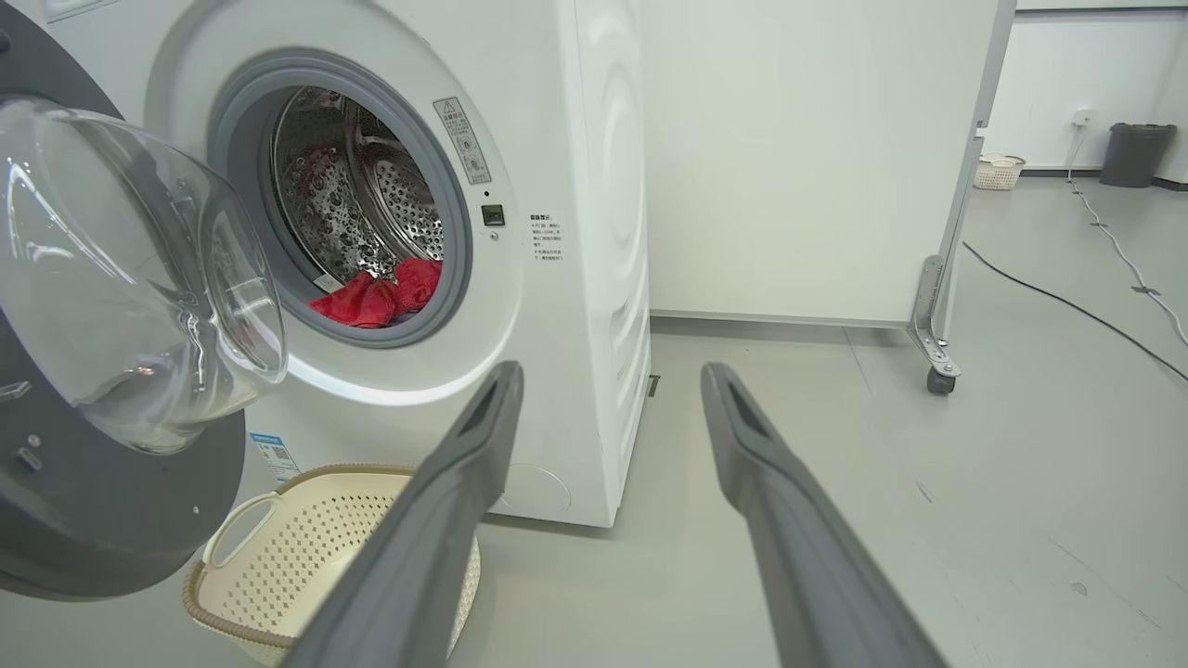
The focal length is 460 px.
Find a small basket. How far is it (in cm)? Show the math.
Location: (253, 595)
Opposite edges: (222, 634), (340, 466)
Apparent span = √((340 − 222)² + (634 − 466)²) = 205 px
Physical span ≈ 23.0 cm
Distance from the camera = focal length × physical span / apparent span = 460 × 23.0 / 205 = 51.6 cm
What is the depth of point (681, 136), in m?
0.882
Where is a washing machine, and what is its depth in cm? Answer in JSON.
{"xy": [419, 128], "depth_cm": 43.2}
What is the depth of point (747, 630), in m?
0.508
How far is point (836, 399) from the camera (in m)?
0.866
